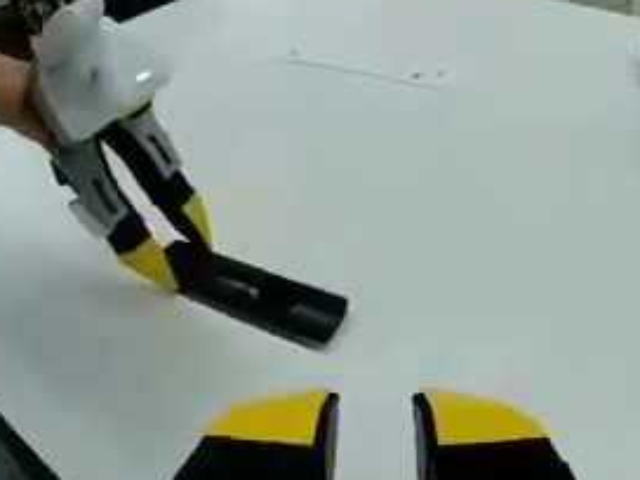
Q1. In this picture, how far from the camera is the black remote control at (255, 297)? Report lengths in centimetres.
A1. Roughly 33.6 cm

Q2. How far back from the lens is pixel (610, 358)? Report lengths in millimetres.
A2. Roughly 277 mm

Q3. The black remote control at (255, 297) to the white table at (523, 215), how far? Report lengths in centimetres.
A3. Roughly 22.9 cm

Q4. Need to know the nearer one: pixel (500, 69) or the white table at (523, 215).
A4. The white table at (523, 215)

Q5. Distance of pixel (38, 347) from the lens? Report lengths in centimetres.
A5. Roughly 32.0 cm

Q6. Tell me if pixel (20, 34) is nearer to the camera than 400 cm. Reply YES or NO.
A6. YES

